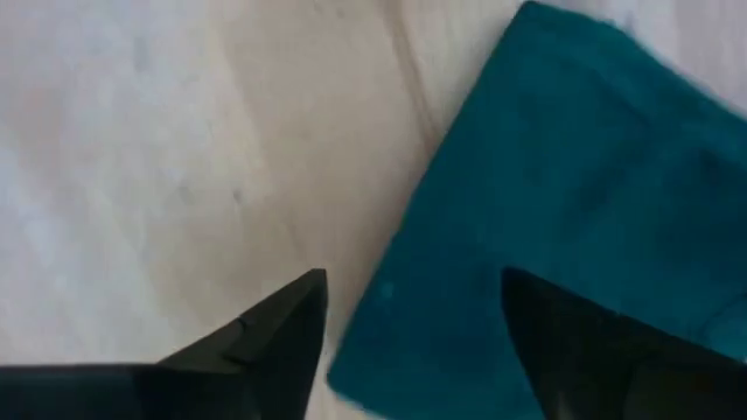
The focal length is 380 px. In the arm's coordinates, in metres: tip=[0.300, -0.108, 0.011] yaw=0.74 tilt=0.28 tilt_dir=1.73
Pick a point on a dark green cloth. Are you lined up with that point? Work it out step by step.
Dark green cloth: pixel (581, 188)
Where the gripper would land: (402, 269)
Gap right in the picture ≈ 0.058 m
Gap up in the picture ≈ 0.026 m
Picture right, in the arm's axes = (cos(yaw), sin(yaw)) = (cos(0.74), sin(0.74)) = (0.738, 0.674)
Picture up, in the arm's axes = (-sin(yaw), cos(yaw)) = (-0.674, 0.738)
Move = gap right × picture right + gap up × picture up = 0.058 × (0.738, 0.674) + 0.026 × (-0.674, 0.738) = (0.025, 0.058) m
New position = tip + move = (0.300, -0.108) + (0.025, 0.058) = (0.325, -0.050) m
Length of the move = √(0.025² + 0.058²) = 0.063 m
Lined up (within 0.02 m)? 0.063 ≥ 0.02, so no
